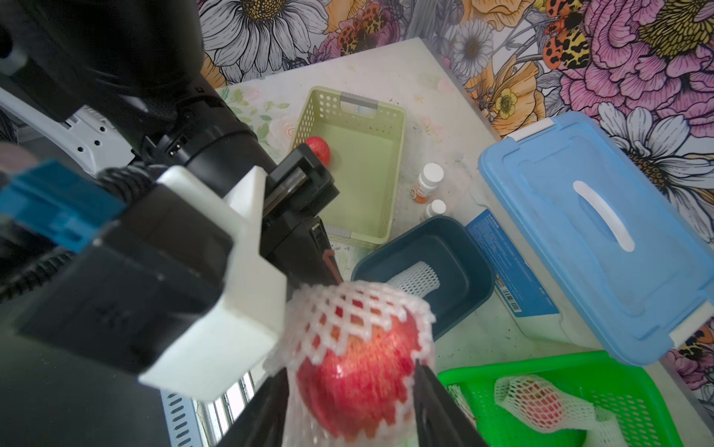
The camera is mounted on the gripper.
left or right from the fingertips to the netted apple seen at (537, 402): right
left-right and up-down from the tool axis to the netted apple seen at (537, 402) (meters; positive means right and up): (0.29, -0.30)
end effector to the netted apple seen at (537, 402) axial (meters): 0.17
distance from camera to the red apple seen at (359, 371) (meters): 0.10
